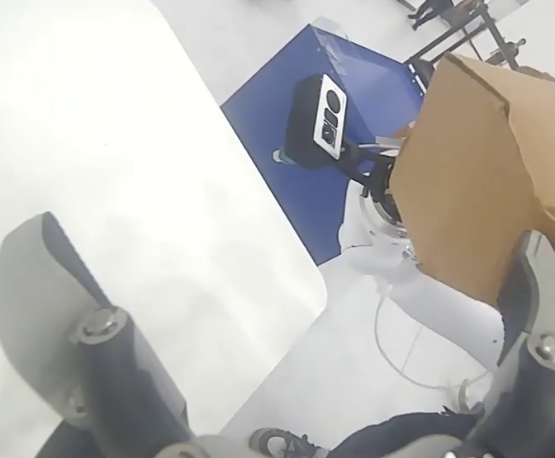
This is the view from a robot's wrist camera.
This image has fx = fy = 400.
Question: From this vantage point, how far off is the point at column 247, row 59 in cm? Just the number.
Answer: 212.3

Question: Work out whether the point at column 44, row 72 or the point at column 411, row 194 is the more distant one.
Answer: point at column 44, row 72

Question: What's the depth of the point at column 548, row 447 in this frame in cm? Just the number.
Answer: 6.0

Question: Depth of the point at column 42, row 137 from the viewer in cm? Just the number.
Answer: 43.5

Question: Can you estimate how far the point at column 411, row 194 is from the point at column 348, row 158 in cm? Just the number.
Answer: 14.4

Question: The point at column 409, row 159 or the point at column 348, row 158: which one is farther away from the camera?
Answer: point at column 348, row 158

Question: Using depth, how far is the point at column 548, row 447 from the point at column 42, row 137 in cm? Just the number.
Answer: 49.2

